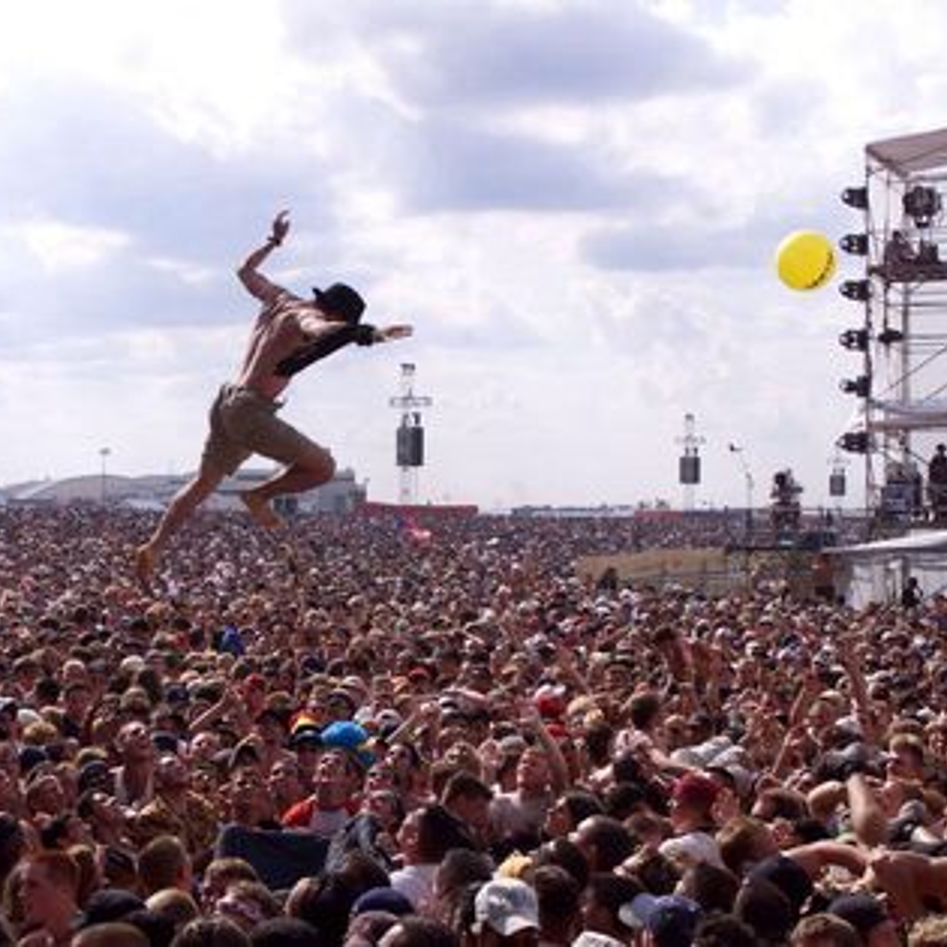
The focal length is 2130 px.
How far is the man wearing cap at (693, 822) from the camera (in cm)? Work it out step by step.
Edge pixels: (689, 772), (689, 863)
Real size ≈ 33.6 cm
Size in the image = 863 − 772 = 91 px
Depth = focal length × real size / size in the image = 2130 × 33.6 / 91 = 786.5 cm
